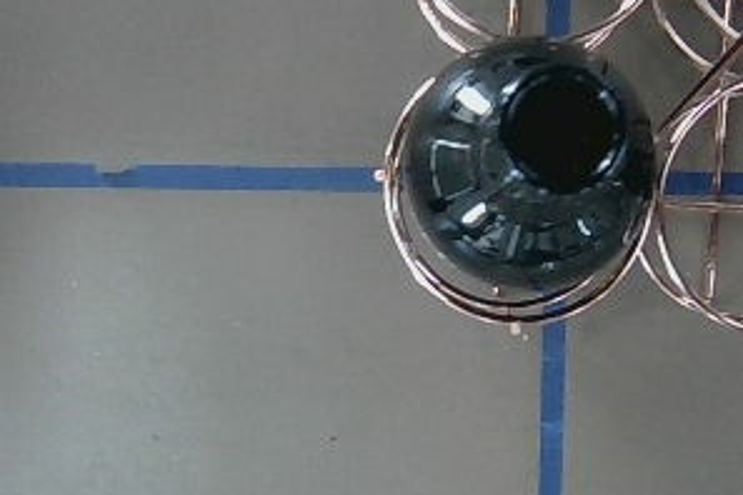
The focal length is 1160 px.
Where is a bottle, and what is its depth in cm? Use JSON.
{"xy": [526, 158], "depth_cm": 22.6}
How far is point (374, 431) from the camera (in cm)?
48.9
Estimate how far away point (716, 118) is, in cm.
47.6
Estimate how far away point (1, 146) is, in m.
0.47
